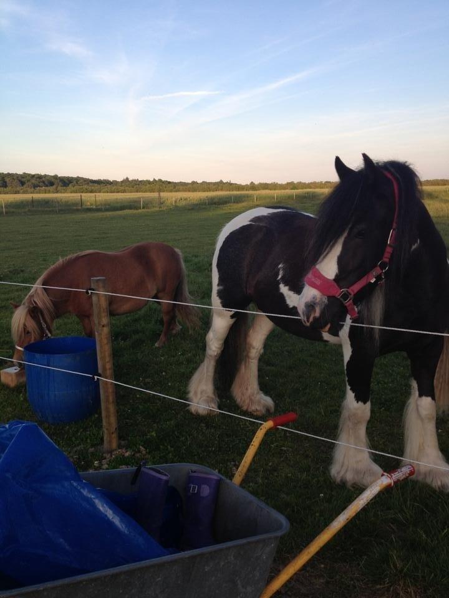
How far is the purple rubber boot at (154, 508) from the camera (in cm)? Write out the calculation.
Endpoints: (156, 468), (146, 531)
True size ≈ 28.4 cm
Apparent size = √((156 − 146)² + (531 − 468)²) = 64 px
Focal length ≈ 460 px
Depth = focal length × true size / apparent size = 460 × 28.4 / 64 = 204.1 cm
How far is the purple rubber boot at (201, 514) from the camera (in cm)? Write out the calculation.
Endpoints: (201, 471), (193, 549)
True size ≈ 37.7 cm
Apparent size = √((201 − 193)² + (549 − 471)²) = 78 px
Depth = focal length × true size / apparent size = 460 × 37.7 / 78 = 222.3 cm
